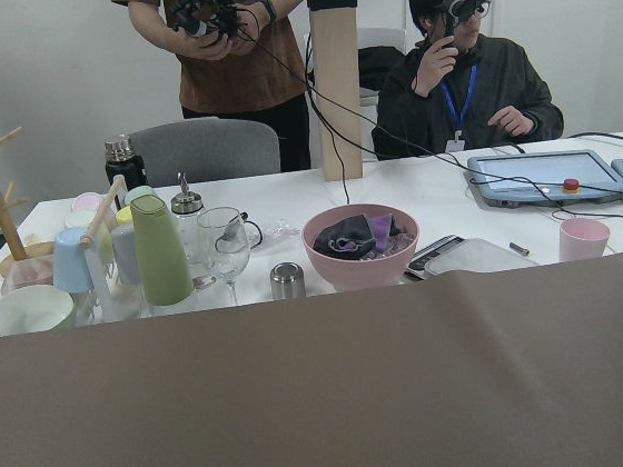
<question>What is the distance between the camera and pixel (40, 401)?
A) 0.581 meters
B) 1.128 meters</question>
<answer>A</answer>
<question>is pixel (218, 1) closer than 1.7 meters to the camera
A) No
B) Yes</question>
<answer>B</answer>
